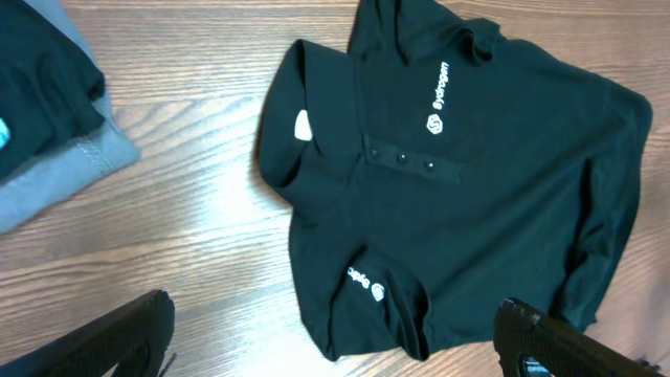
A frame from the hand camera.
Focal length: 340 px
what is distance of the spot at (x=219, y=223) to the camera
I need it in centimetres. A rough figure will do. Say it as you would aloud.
Thirty-three centimetres
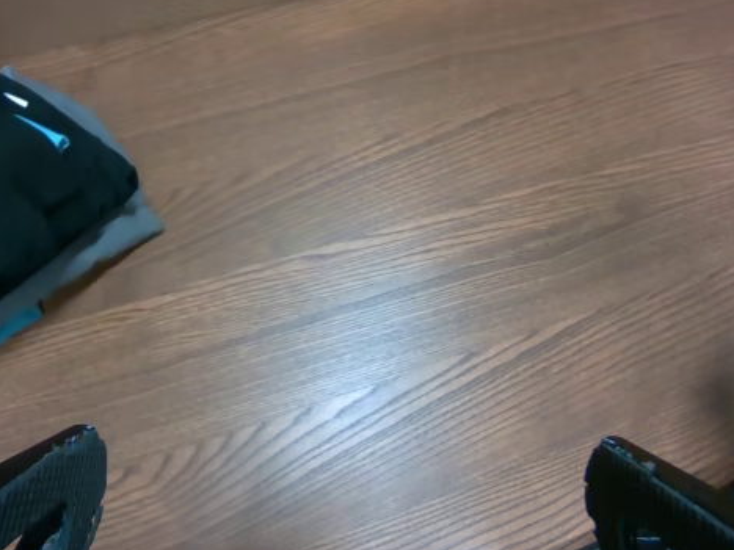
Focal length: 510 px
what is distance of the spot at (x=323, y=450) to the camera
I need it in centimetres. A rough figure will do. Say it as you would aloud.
Fifty centimetres
